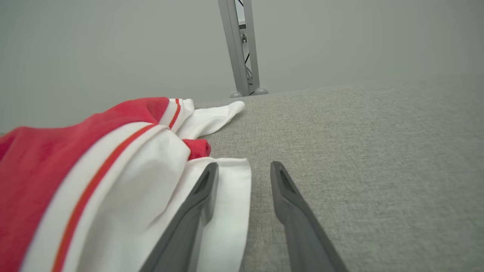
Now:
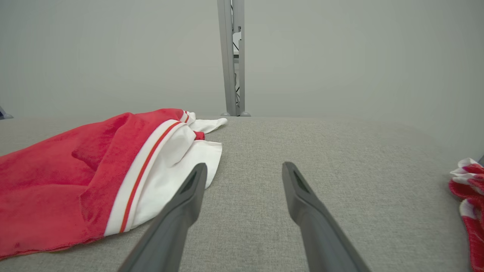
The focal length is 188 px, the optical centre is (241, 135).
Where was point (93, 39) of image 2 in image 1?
[64, 28]
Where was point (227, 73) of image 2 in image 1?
[235, 45]
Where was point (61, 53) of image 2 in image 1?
[35, 53]
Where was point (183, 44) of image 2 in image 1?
[173, 13]
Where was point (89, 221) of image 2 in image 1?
out of view
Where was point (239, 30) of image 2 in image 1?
out of view
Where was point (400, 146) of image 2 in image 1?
out of view
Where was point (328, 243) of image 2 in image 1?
on the gripper
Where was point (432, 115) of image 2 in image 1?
out of view
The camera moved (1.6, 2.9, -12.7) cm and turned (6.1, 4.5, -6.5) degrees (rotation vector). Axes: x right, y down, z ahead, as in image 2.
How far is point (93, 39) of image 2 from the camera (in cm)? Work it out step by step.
In image 1: (64, 28)
Lens distortion: too large to triangulate
Estimated depth ≈ 55.5 cm
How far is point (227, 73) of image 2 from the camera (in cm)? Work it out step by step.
In image 1: (235, 45)
Lens distortion: small
Without the rotation = (235, 45) rotated by (-6.1, -4.5, 6.5) degrees = (229, 67)
Disparity in y = 67 − 73 = -6 px, too small to triangulate
Estimated depth ≈ 59.2 cm
